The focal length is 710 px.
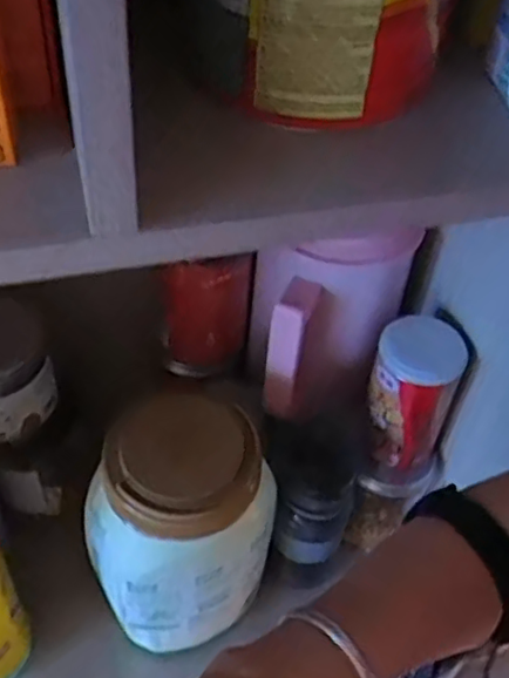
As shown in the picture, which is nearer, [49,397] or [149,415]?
[149,415]

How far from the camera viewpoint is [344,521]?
57.6 cm

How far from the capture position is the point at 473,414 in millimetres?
566

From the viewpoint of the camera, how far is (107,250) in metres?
0.274

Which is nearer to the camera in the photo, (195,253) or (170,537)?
(195,253)

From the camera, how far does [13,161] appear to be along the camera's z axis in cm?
29.3

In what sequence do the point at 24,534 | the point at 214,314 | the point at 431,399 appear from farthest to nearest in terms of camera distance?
the point at 24,534 > the point at 214,314 > the point at 431,399

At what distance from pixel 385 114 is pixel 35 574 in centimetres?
55.6

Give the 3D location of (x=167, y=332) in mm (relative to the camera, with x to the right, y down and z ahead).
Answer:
(-76, -6, 614)

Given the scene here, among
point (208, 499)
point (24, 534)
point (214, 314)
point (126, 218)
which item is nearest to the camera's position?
point (126, 218)

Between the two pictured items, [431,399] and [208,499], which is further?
[431,399]

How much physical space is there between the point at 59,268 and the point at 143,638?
40.5 centimetres

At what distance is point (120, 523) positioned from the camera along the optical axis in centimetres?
48.9

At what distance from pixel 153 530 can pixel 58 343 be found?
199 mm

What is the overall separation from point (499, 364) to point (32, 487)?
40.3 centimetres

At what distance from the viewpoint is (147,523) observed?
0.471 m

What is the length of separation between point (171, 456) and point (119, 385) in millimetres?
167

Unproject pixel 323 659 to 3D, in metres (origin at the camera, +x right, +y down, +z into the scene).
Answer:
(0.028, 0.135, 0.309)

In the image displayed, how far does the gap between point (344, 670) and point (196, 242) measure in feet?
0.622

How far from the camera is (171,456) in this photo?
1.593ft

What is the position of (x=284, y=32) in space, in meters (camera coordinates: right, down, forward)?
(0.013, -0.130, 0.296)

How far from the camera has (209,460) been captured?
0.491 meters

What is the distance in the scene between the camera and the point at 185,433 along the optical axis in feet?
1.630
